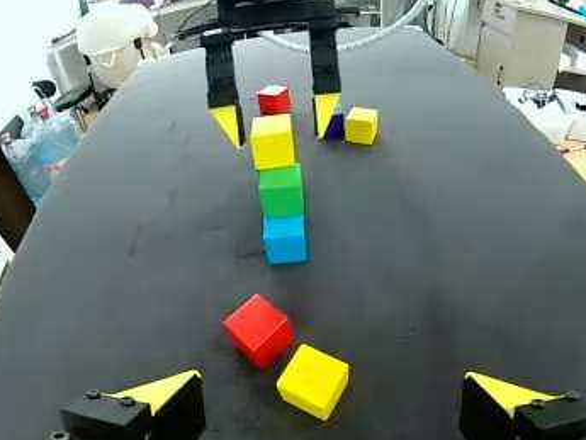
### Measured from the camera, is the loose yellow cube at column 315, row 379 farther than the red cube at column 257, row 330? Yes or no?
no

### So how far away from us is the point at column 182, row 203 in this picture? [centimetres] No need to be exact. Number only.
36

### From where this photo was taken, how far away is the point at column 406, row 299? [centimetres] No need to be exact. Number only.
25

